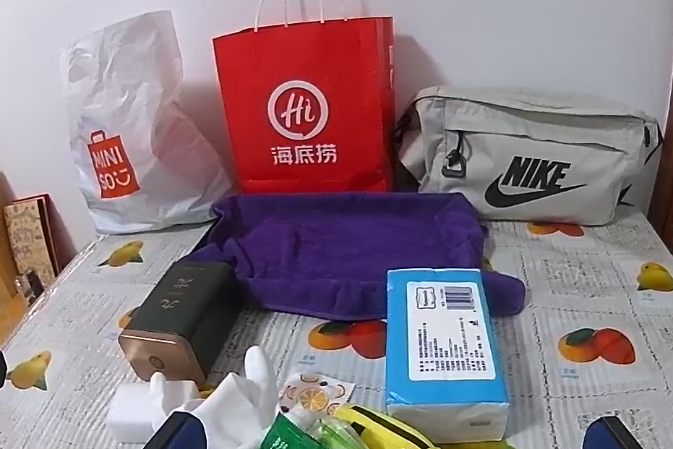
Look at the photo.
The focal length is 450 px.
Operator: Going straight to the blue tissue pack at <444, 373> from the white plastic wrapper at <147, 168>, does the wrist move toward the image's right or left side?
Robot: right
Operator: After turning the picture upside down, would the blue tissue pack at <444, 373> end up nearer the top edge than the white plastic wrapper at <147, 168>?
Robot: yes
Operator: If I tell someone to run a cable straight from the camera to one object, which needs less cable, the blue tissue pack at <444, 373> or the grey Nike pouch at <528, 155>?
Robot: the blue tissue pack
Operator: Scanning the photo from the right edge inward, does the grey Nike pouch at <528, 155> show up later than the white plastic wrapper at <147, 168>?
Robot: no
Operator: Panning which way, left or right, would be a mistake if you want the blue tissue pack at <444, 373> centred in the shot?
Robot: left
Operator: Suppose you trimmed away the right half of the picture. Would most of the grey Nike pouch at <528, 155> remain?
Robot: no
